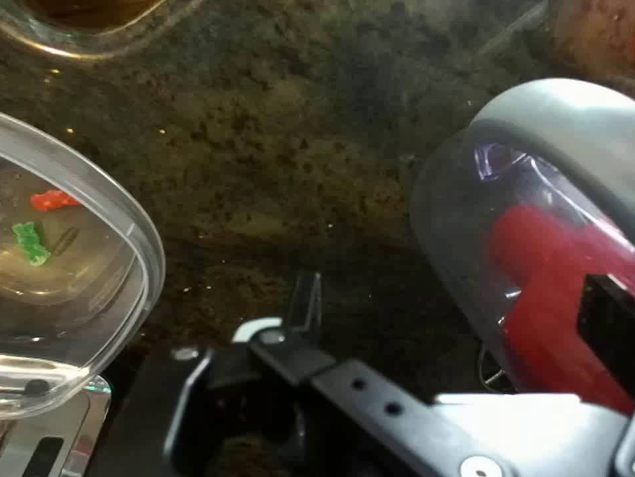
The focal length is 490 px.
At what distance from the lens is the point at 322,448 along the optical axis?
9.8 cm

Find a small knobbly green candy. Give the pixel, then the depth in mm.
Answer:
[30, 244], 336 mm

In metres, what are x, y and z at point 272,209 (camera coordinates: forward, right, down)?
(0.361, -0.033, -0.022)

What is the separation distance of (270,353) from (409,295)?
32.3 cm

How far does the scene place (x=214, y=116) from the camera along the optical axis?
32.5 centimetres

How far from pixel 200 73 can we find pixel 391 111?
0.130 meters

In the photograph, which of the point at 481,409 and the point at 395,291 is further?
the point at 395,291

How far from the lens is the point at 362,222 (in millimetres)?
379

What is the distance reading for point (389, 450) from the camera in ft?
0.244

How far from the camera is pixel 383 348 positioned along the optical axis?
1.452 ft

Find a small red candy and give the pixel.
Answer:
[53, 201]

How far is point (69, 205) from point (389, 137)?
219mm

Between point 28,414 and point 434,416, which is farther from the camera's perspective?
point 28,414

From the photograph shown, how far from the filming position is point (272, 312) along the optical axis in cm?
40.3

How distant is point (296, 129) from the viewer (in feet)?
1.109

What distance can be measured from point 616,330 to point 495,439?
0.075 m

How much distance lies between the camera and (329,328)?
0.421 meters

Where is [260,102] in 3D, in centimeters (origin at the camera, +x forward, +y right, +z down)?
(32.6, -3.7, -9.0)

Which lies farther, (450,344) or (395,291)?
(450,344)
